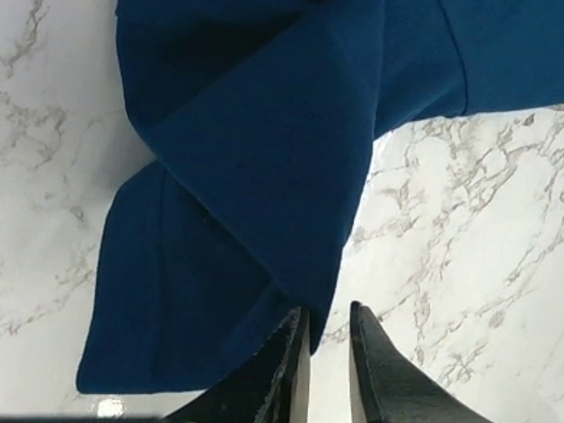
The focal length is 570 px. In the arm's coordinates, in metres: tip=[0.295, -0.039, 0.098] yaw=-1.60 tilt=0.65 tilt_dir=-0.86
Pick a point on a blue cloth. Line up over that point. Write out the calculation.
Blue cloth: at (291, 28)
Spot straight below the gripper: (292, 282)
Gap right in the picture ≈ 0.021 m
Gap up in the picture ≈ 0.067 m
Picture right, in the arm's axes = (cos(yaw), sin(yaw)) = (cos(-1.60), sin(-1.60)) = (-0.029, -1.000)
Picture up, in the arm's axes = (-sin(yaw), cos(yaw)) = (1.000, -0.029)
Move = gap right * picture right + gap up * picture up = 0.021 * (-0.029, -1.000) + 0.067 * (1.000, -0.029) = (0.066, -0.023) m
Goal = tip + move = (0.295, -0.039) + (0.066, -0.023) = (0.361, -0.062) m
Length of the move = sqrt(0.066^2 + (-0.023)^2) = 0.070 m
Lined up to begin with (within 0.02 m)? 0.070 >= 0.02, so no
